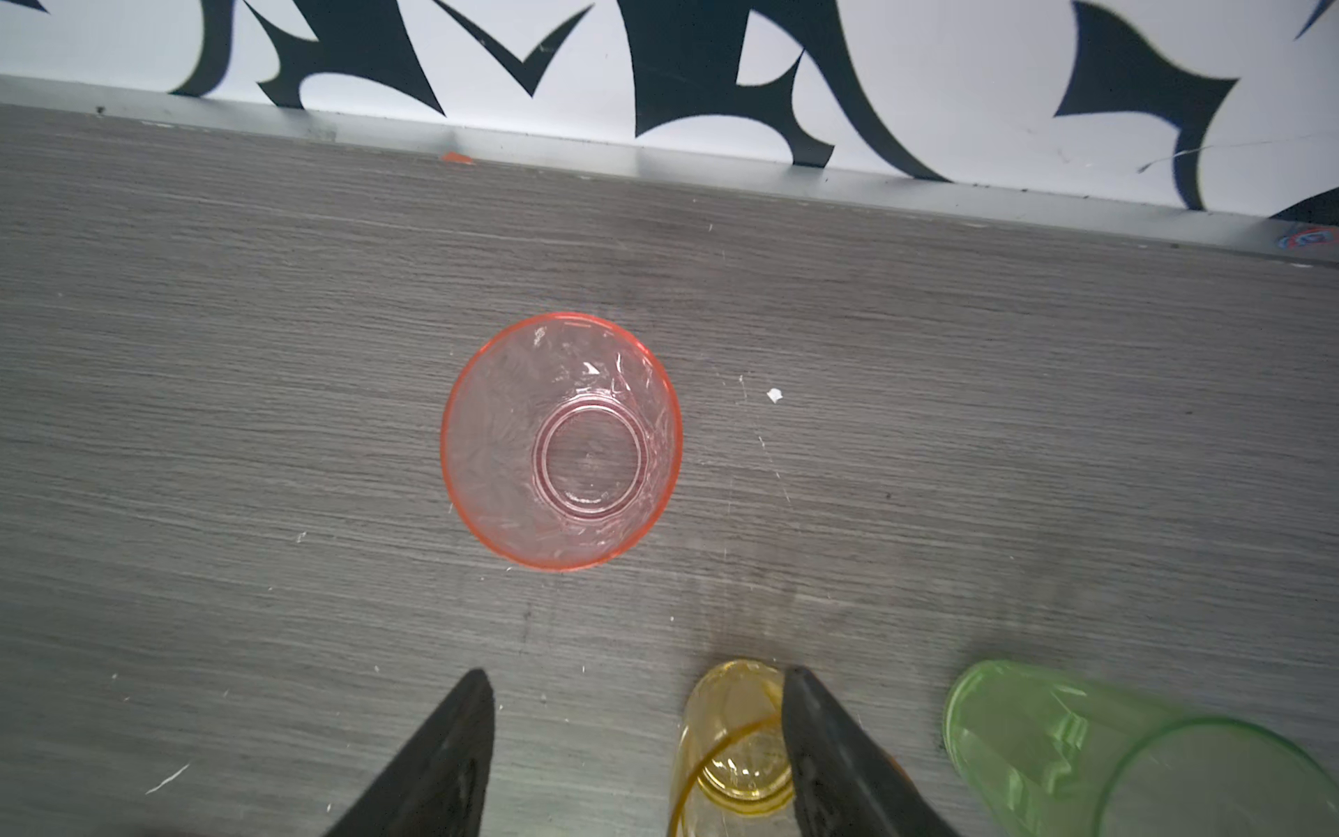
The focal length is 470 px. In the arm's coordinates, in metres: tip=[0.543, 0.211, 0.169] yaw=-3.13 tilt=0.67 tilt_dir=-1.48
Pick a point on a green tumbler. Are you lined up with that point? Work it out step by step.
Green tumbler: pixel (1081, 759)
Spot straight below the gripper: (656, 588)
Gap right in the picture ≈ 0.140 m
Gap up in the picture ≈ -0.041 m
Picture right, in the arm's axes = (cos(yaw), sin(yaw)) = (cos(-3.13), sin(-3.13)) = (-1.000, -0.012)
Picture up, in the arm's axes = (-sin(yaw), cos(yaw)) = (0.012, -1.000)
Move = gap right × picture right + gap up × picture up = 0.140 × (-1.000, -0.012) + (-0.041) × (0.012, -1.000) = (-0.140, 0.039) m
Target = tip + move = (0.543, 0.211) + (-0.140, 0.039) = (0.403, 0.250) m
Distance to move = √((-0.140)² + 0.039²) = 0.145 m
Lined up (within 0.02 m)? 0.145 ≥ 0.02, so no
